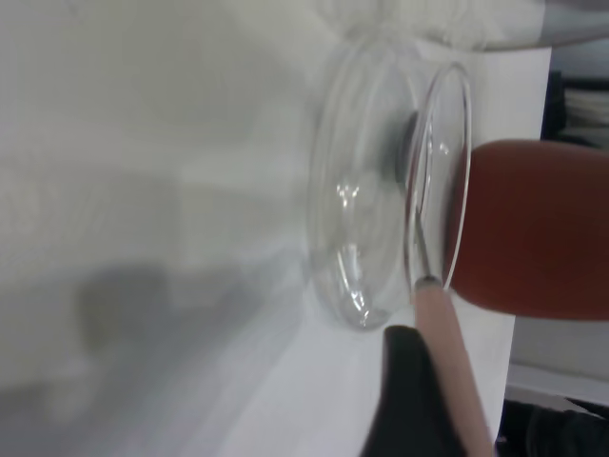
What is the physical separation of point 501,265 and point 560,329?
56.74 inches

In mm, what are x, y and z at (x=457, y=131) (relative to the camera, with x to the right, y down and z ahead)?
(73, -52, 291)

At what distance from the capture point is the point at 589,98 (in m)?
1.256

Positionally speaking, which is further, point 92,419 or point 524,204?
point 524,204

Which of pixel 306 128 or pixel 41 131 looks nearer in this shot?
pixel 41 131

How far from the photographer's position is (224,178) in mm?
117

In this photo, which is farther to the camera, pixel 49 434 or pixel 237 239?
pixel 237 239

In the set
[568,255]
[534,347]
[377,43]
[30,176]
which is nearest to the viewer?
[30,176]

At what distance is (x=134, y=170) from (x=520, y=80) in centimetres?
48.6

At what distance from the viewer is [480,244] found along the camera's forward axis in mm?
288

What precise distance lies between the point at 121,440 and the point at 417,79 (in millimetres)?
169

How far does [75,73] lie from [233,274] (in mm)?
56

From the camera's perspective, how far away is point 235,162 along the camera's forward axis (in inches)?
4.73

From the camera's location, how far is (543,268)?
0.911 ft

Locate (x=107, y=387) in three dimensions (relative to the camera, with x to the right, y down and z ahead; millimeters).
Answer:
(-33, 25, 96)

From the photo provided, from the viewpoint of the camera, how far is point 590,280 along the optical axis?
272 millimetres

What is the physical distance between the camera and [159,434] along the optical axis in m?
0.110

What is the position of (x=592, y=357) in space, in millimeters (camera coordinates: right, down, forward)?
(745, 324, 1561)

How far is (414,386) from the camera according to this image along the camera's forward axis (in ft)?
0.320

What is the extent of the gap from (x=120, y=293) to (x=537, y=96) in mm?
654

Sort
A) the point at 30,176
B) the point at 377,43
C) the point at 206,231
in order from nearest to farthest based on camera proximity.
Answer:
the point at 30,176 < the point at 206,231 < the point at 377,43

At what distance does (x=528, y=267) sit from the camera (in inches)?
11.04

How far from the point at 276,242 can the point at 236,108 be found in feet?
0.119
